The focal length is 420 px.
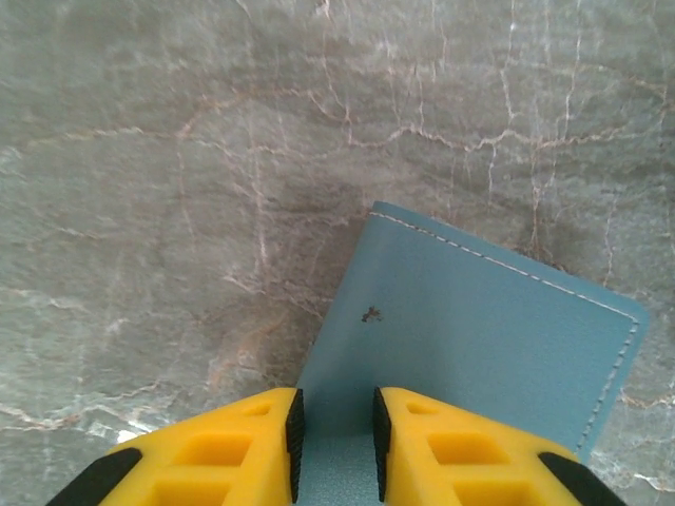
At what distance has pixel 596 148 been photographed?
4.43 inches

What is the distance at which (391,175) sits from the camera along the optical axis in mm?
110

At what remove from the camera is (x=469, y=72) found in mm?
109

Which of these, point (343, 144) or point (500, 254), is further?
point (343, 144)

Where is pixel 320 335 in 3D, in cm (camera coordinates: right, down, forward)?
(-0.3, 1.8, 9.4)

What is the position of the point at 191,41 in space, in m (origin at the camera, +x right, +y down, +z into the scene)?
(-0.036, -0.054, 0.104)

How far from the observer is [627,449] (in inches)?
4.71

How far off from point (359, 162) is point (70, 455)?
10.9cm

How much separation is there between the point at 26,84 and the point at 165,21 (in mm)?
38

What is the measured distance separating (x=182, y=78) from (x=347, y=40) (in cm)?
4.3

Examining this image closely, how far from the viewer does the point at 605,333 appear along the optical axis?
0.092 metres

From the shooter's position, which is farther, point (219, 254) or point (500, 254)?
point (219, 254)

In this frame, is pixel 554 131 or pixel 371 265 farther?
pixel 554 131

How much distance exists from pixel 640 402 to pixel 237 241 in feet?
0.405

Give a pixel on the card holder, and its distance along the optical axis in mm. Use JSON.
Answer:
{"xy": [475, 337], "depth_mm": 89}

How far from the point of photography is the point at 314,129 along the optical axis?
10.7cm

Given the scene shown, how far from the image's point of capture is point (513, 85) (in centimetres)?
11.0

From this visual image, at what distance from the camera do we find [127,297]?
0.107 metres
